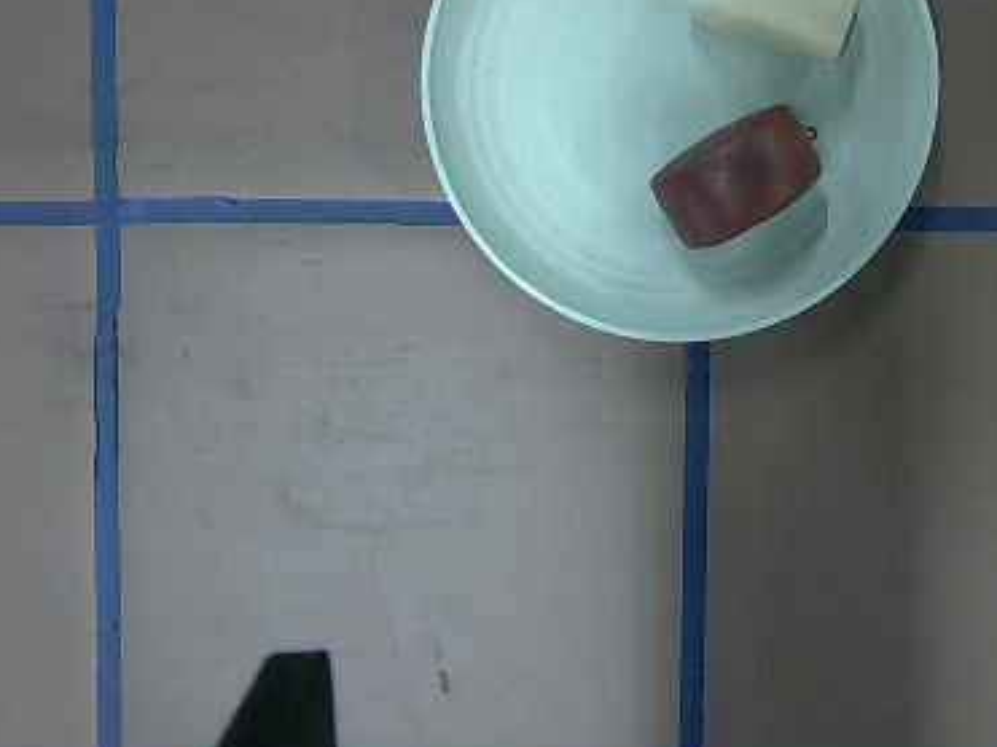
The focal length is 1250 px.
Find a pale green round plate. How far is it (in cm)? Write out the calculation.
Location: (568, 68)
Edge pixels: (423, 81), (936, 81)
Size in pixels = 936 - 423 = 513 px
Actual size ≈ 19.7 cm
Depth = focal length × actual size / size in pixels = 1250 × 19.7 / 513 = 48.0 cm
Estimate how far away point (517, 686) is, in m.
0.514
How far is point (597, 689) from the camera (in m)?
0.514
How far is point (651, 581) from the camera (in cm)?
51.3
